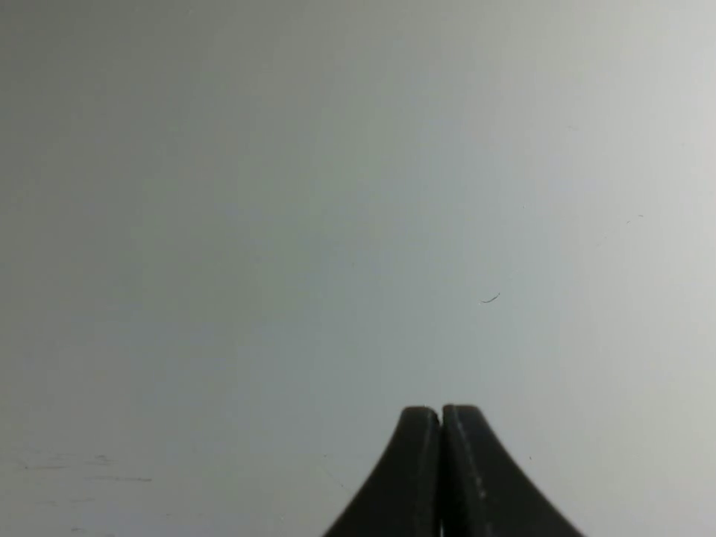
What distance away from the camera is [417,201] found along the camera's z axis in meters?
0.360

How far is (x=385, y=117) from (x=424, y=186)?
43 millimetres

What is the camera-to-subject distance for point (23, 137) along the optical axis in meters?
0.378

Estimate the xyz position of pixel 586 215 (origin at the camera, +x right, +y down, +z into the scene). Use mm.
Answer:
(122, -29, 354)

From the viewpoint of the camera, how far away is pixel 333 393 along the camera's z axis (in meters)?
0.351

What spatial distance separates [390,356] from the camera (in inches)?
13.82

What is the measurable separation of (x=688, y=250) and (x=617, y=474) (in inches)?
4.90

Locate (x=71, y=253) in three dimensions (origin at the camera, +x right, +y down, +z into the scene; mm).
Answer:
(-148, -7, 368)

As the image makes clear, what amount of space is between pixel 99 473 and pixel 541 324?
9.35 inches

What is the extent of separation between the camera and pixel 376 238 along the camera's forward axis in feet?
1.177

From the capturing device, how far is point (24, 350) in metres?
0.364

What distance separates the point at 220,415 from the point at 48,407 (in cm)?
8.7

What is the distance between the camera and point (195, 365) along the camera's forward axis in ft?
1.170

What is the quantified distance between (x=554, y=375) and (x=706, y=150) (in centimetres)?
14.8

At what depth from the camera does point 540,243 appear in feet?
1.160

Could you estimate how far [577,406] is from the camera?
1.126 feet

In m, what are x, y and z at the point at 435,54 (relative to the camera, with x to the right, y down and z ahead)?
(0.043, -0.117, 0.369)

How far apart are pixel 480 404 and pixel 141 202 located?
0.678 feet
